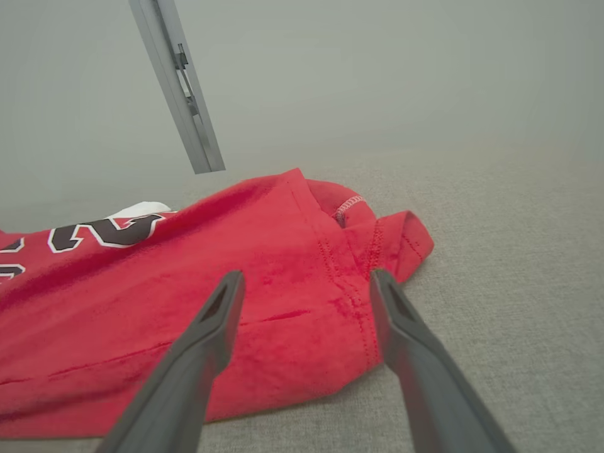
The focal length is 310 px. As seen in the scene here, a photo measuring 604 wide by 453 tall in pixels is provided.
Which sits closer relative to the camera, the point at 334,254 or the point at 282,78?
the point at 334,254

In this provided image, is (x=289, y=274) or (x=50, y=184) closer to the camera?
(x=289, y=274)

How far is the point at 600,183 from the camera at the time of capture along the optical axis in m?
0.281

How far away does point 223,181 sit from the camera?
380 mm

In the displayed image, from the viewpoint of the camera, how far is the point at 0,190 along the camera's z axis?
0.746 m

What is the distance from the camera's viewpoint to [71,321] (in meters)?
0.173

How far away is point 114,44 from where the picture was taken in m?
0.583

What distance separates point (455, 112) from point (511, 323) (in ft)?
1.920

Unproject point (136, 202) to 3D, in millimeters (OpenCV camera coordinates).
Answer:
(-189, -27, 358)

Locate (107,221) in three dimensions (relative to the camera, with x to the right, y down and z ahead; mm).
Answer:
(-143, -3, 228)

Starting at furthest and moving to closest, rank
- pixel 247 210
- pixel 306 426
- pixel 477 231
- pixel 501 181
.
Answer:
pixel 501 181
pixel 247 210
pixel 477 231
pixel 306 426

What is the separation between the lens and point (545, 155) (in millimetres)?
343

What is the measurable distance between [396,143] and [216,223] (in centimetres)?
53.6

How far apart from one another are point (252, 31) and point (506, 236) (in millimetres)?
555

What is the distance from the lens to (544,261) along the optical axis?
201 mm

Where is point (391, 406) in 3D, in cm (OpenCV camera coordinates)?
(4.2, 8.5, 13.9)

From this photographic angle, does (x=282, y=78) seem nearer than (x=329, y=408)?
No

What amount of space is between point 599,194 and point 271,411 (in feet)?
1.056

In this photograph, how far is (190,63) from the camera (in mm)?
611

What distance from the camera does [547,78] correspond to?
59.7cm

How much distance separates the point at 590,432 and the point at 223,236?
0.761 feet

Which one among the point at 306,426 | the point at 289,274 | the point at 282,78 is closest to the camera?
the point at 306,426

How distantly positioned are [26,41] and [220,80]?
0.357 metres
